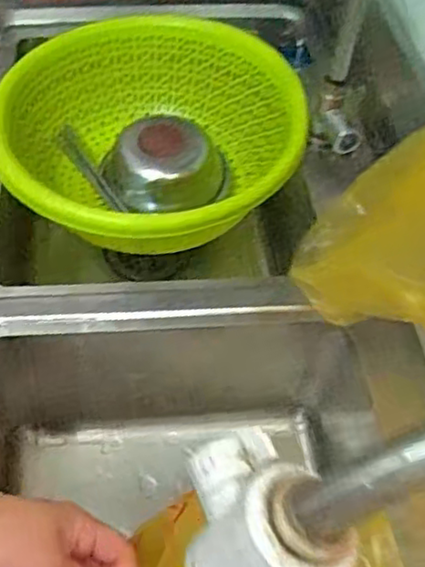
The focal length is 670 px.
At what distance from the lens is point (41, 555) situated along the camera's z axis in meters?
0.379

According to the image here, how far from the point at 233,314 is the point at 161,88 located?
1.417ft

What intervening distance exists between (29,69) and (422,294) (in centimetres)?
59.5

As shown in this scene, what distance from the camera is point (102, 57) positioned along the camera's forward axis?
85.4 cm

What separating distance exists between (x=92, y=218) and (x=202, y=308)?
0.457 ft

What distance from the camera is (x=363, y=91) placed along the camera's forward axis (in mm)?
690

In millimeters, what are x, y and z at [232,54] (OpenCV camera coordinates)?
(22, -293, 847)

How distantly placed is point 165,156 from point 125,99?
0.174 metres

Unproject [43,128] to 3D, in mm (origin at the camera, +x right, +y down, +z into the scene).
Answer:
(-216, -198, 824)

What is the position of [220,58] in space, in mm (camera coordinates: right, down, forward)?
(8, -291, 858)

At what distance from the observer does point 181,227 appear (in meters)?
0.648

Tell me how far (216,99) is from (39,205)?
13.47 inches

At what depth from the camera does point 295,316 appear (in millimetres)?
599

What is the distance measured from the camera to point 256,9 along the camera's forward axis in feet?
2.970

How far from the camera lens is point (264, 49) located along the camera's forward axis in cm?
81.5

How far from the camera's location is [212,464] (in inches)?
10.17

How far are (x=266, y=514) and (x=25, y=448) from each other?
52.1cm

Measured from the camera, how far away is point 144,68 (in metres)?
0.882
